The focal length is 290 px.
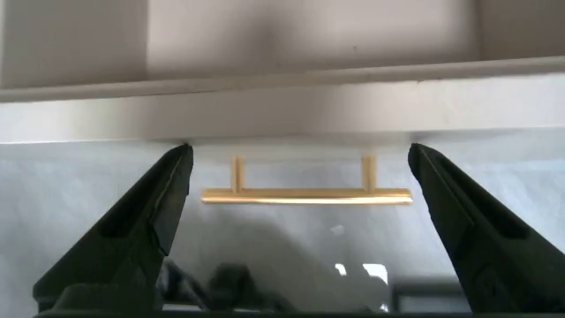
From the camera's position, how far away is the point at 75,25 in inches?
7.90

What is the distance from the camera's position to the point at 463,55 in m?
0.246

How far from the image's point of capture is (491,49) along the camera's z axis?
8.70 inches

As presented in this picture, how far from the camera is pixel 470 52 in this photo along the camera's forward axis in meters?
0.245
